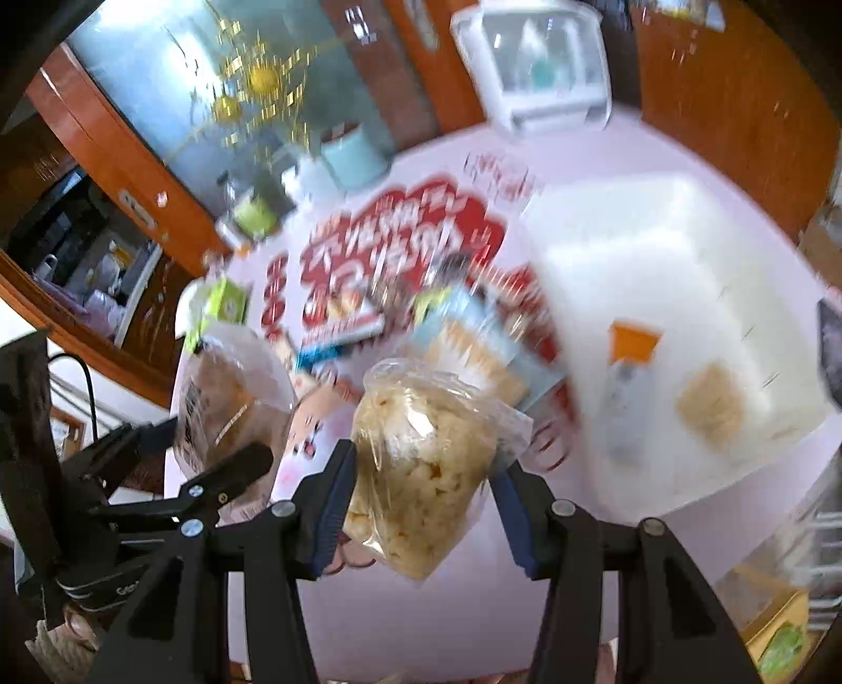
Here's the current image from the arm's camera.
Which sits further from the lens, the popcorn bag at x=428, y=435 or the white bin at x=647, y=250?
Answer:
The white bin.
